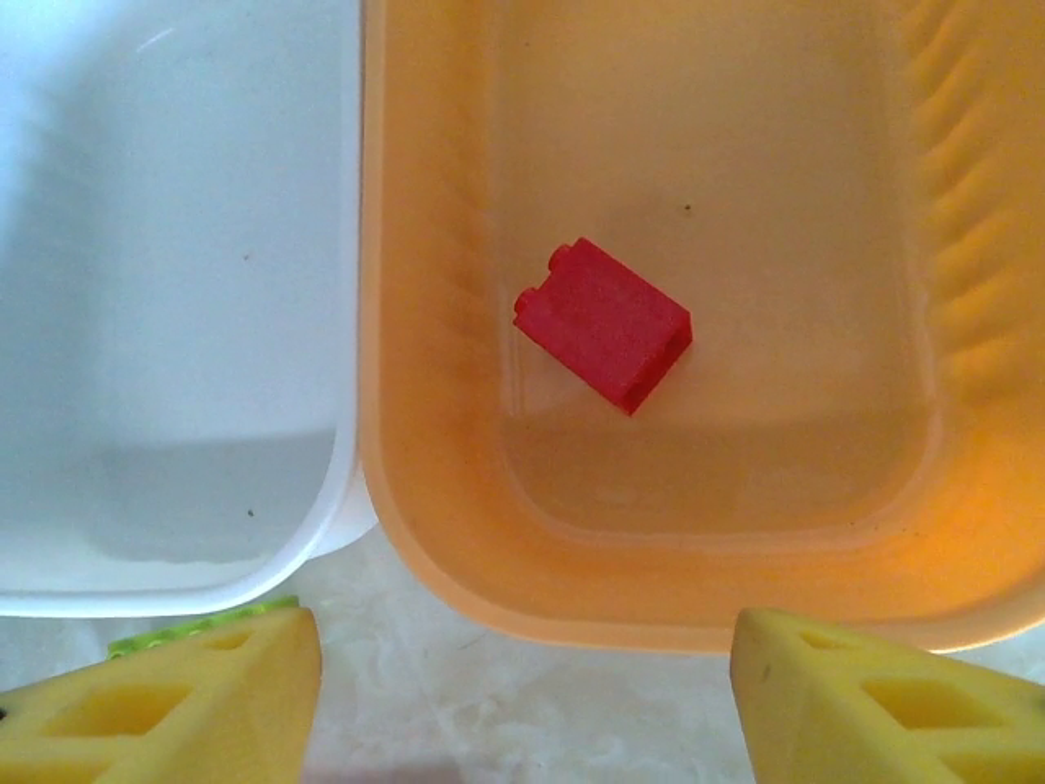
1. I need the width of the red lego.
3.1 cm
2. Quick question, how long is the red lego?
4.4 cm
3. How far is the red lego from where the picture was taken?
17.7 cm
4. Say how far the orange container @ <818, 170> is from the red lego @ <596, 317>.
8.9 cm
